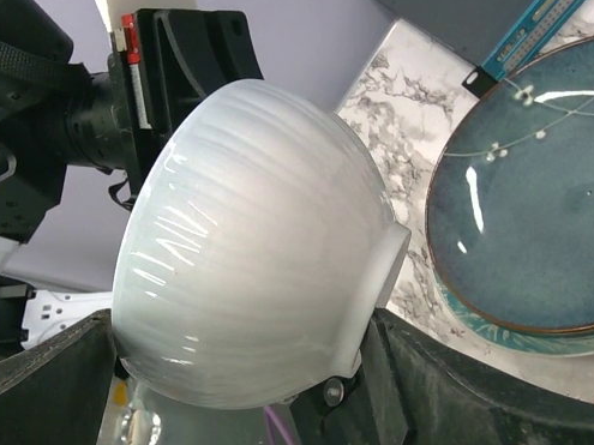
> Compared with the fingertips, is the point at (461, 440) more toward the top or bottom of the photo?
The point at (461, 440) is closer to the bottom edge than the fingertips.
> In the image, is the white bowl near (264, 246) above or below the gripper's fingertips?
The white bowl near (264, 246) appears above the gripper's fingertips in the image.
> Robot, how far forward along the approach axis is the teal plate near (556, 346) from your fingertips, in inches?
Close to 3.1 in.
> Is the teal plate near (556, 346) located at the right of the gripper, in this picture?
Yes.
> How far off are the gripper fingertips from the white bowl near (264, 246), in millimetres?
39 mm from the fingertips.
